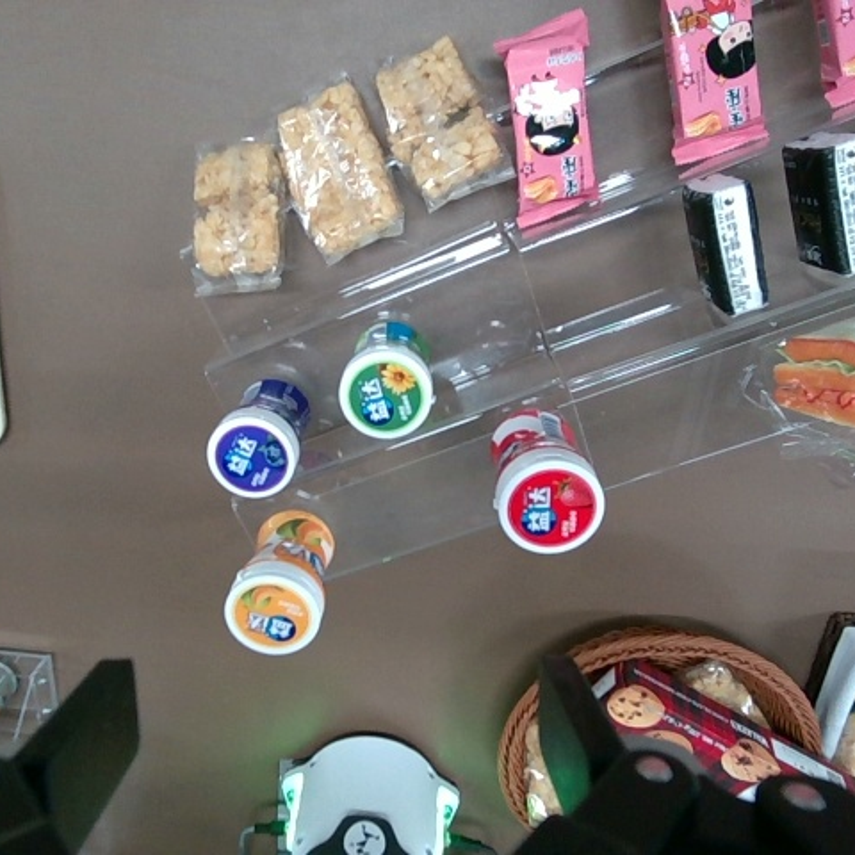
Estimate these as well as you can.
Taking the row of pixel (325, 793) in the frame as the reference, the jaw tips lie above it.
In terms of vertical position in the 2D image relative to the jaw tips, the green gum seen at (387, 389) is further up.
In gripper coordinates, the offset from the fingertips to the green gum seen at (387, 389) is 8 mm right, 44 mm up and 258 mm forward.
